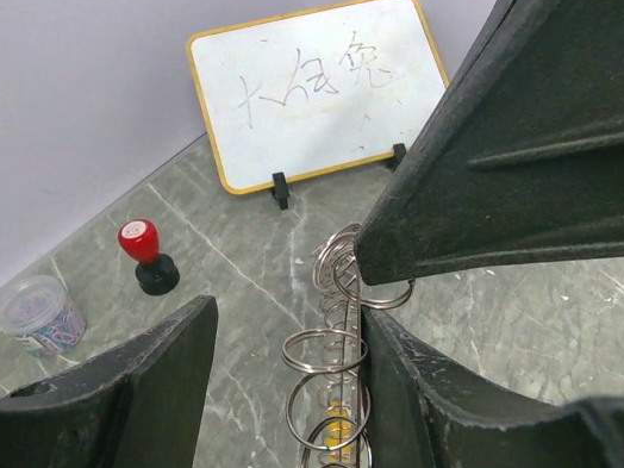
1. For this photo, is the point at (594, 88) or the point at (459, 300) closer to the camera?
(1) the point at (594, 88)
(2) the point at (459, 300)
1
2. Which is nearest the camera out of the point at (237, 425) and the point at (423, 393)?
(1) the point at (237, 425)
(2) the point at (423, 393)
2
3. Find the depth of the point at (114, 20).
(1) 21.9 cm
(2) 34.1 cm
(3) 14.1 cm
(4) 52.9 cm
4
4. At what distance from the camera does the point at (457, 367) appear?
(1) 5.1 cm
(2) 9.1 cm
2
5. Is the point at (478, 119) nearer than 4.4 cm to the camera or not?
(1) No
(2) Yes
1
